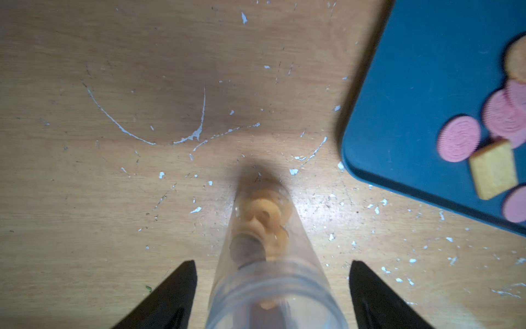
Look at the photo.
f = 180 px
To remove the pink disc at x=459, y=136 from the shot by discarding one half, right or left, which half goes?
Right.
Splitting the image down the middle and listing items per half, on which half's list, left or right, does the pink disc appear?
Right.
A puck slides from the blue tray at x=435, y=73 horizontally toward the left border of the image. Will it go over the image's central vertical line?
Yes.
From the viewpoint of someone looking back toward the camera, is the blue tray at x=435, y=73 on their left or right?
Left.
